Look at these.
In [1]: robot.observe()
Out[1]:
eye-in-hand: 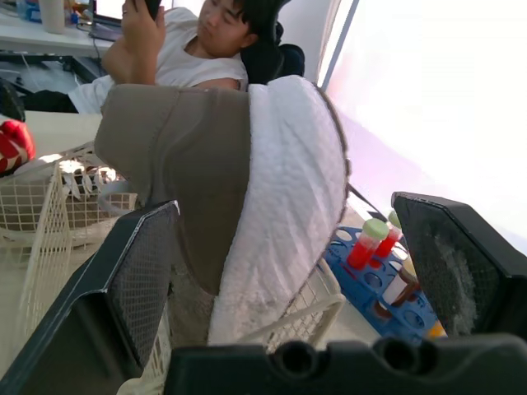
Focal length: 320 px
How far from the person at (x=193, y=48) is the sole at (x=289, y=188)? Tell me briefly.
About 101.6 cm apart.
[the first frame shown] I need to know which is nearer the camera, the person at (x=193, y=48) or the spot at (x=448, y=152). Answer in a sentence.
It's the spot at (x=448, y=152).
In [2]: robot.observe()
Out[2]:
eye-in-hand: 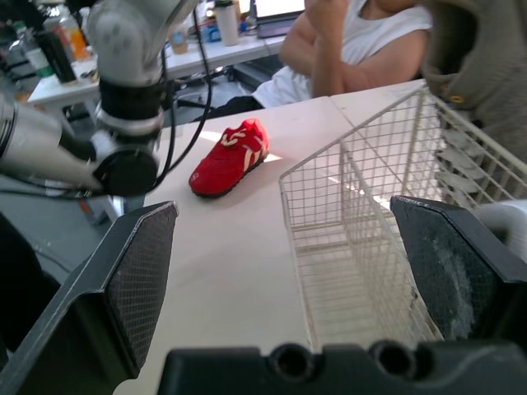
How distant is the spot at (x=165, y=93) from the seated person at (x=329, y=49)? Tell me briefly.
Close to 58.9 cm.
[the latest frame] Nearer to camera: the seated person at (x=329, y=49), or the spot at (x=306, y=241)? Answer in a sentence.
The spot at (x=306, y=241) is closer.
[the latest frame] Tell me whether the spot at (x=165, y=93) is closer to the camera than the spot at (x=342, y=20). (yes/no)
yes
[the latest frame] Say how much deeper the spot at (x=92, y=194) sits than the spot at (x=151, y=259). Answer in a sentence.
The spot at (x=92, y=194) sits 27.9 cm further back.
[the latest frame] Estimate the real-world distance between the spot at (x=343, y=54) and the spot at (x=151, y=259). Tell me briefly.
Best guess: 97.4 cm.
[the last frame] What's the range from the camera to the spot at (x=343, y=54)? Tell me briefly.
About 91.6 cm from the camera.
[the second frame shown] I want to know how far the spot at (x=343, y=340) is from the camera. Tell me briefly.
About 30.5 cm from the camera.
